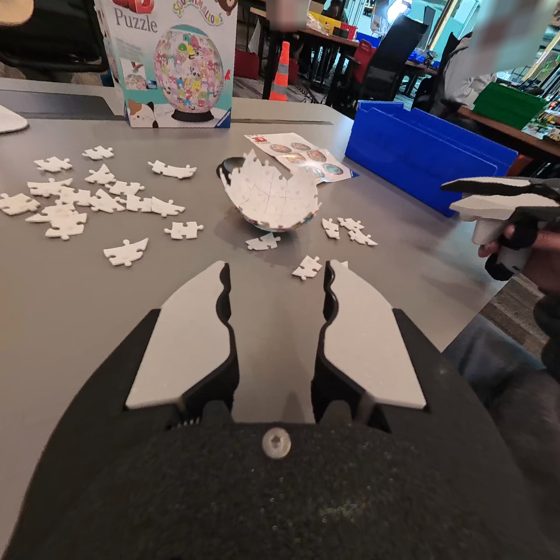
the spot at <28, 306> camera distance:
0.18 meters
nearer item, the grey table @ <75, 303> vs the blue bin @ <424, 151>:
the grey table
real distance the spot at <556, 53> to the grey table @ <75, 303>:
6.35 meters
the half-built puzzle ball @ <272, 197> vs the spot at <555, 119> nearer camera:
the half-built puzzle ball @ <272, 197>
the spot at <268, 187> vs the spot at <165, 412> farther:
the spot at <268, 187>
